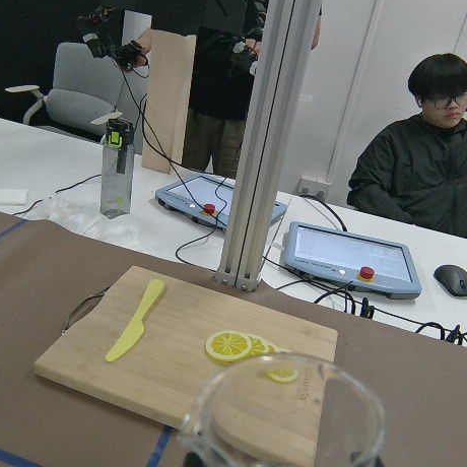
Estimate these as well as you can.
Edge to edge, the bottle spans 2.5 inches.
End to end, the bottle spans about 8.8 inches.
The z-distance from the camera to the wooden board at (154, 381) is 21.3 inches.
